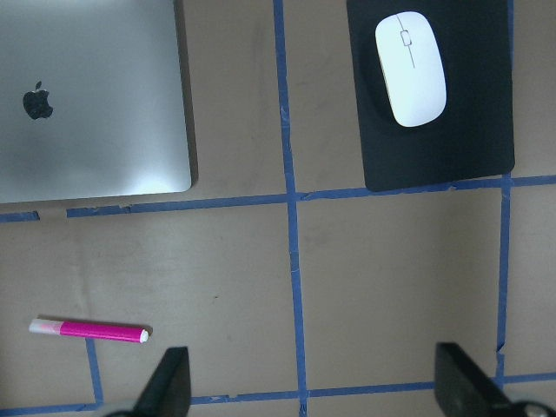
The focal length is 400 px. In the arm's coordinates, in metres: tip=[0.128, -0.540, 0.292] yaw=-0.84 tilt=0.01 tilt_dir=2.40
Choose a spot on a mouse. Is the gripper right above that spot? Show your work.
Mouse: pixel (410, 58)
Spot straight below the gripper: (293, 235)
Offset right in the picture: about 0.117 m
Offset up in the picture: about 0.183 m
Picture right, in the arm's axes = (cos(yaw), sin(yaw)) = (cos(-0.84), sin(-0.84)) = (0.667, -0.745)
Picture up, in the arm's axes = (-sin(yaw), cos(yaw)) = (0.745, 0.667)
Move = offset right * picture right + offset up * picture up = 0.117 * (0.667, -0.745) + 0.183 * (0.745, 0.667) = (0.214, 0.035) m
New position = tip + move = (0.128, -0.540) + (0.214, 0.035) = (0.342, -0.505) m
Length of the move = sqrt(0.214^2 + 0.035^2) = 0.217 m
Lined up (within 0.02 m)? 0.217 >= 0.02, so no
